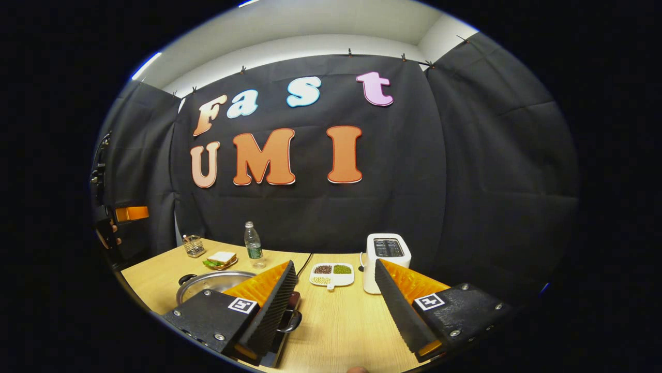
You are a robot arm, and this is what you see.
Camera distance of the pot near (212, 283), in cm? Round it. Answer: 27 centimeters
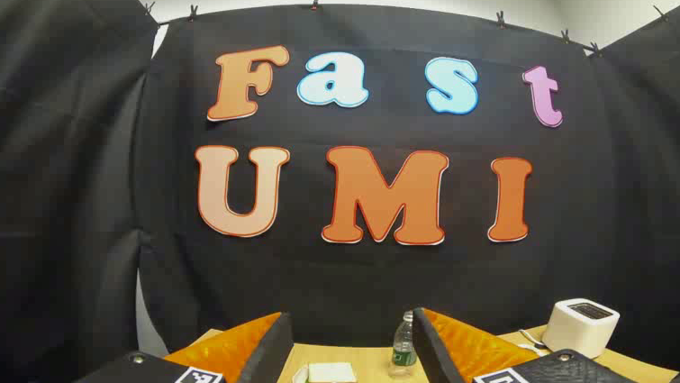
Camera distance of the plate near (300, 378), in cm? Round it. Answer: 55 centimeters
